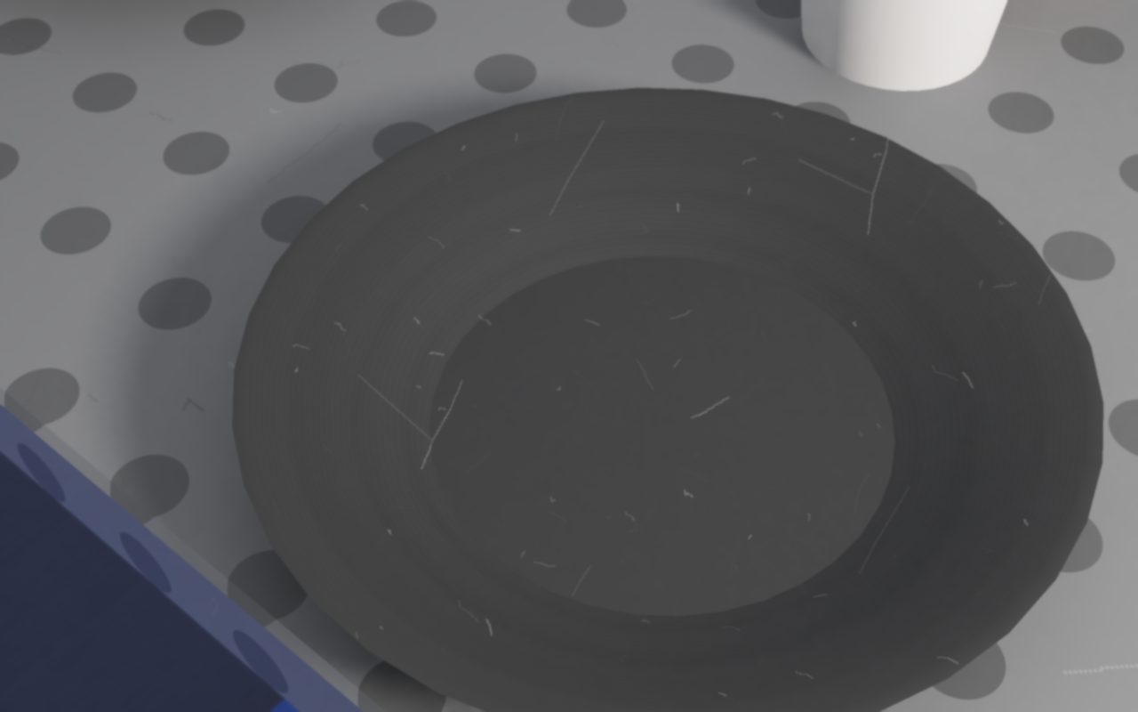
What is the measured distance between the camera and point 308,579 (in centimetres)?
27.2

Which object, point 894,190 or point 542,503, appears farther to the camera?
point 894,190

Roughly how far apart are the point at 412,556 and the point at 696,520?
0.182 feet

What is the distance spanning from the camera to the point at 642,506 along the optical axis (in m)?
0.305

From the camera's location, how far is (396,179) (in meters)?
0.343

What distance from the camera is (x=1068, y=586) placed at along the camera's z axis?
0.296 metres

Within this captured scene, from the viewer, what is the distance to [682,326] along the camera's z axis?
33.7cm

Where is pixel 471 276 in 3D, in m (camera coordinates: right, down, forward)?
(-0.021, -0.017, 0.342)

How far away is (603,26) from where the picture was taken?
1.361 feet

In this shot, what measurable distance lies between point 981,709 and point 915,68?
0.174m

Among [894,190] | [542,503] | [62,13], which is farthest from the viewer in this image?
[62,13]

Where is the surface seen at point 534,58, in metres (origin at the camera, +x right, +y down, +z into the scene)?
(-0.009, -0.077, 0.406)

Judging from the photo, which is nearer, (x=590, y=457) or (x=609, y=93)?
(x=590, y=457)

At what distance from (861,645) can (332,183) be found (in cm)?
17.4

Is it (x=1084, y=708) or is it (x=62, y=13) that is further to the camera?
(x=62, y=13)

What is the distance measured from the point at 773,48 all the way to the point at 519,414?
14.1 cm

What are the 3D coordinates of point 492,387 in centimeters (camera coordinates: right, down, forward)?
(-1.6, 0.7, 32.5)

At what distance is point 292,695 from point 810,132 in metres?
0.166

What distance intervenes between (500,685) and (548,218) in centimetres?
12.5

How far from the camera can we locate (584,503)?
0.305m

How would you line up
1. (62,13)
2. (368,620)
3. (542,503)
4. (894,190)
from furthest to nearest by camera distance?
(62,13) → (894,190) → (542,503) → (368,620)

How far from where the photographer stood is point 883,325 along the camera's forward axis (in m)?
0.332

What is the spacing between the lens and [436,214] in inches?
13.55
